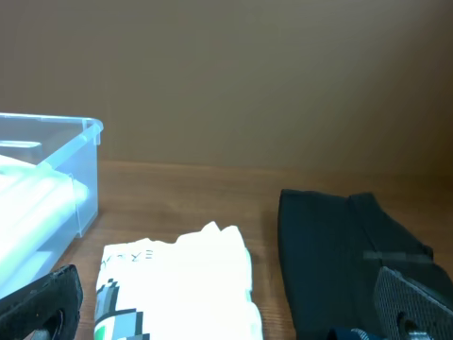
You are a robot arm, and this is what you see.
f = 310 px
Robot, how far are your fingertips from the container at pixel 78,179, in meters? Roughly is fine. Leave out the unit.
0.33
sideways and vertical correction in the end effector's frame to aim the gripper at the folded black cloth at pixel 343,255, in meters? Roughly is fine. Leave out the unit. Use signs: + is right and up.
(0.12, -0.16)
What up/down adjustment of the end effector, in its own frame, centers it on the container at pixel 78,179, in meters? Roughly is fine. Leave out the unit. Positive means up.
-0.09
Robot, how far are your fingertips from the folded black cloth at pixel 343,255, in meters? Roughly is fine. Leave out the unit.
0.28
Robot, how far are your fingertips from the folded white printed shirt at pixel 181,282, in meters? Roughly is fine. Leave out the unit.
0.23
